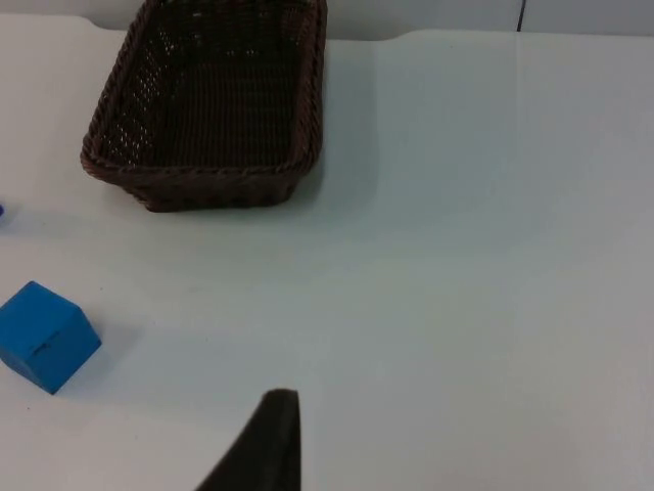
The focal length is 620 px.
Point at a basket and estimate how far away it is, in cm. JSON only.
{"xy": [207, 120], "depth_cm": 64.0}
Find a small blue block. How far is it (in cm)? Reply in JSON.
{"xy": [48, 338], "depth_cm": 42.0}
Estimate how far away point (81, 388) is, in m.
0.448
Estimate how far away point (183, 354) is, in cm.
46.2
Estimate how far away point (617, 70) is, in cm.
66.4
